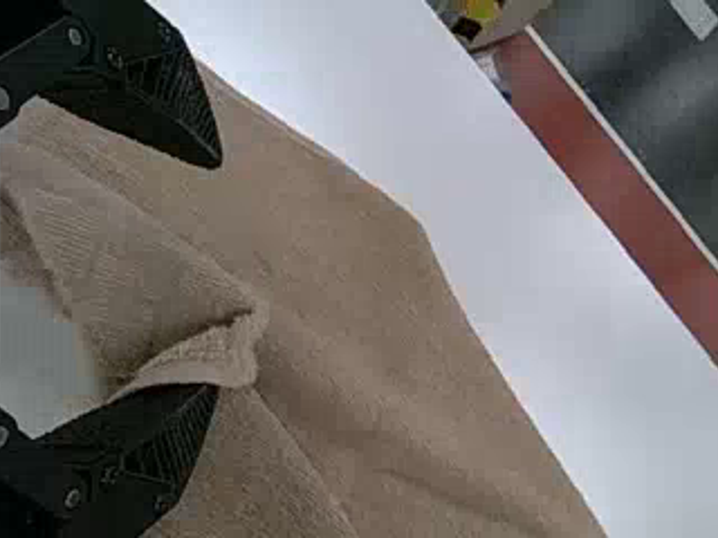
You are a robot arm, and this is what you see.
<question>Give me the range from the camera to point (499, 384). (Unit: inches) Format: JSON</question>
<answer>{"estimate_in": 11.2}</answer>
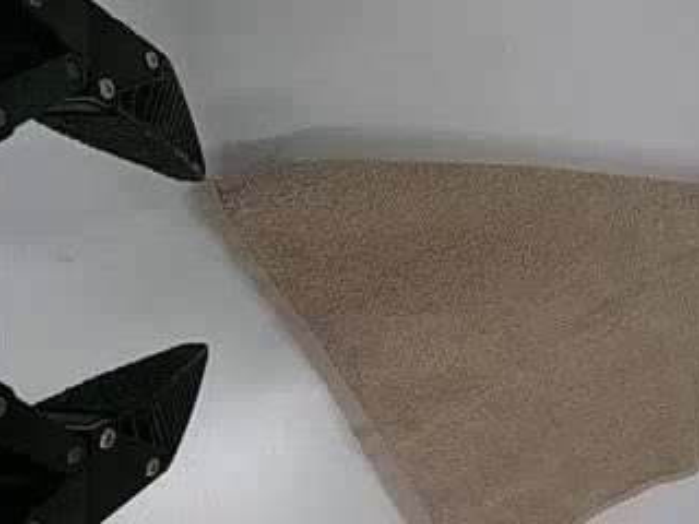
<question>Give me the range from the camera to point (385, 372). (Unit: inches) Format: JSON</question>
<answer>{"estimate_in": 10.1}</answer>
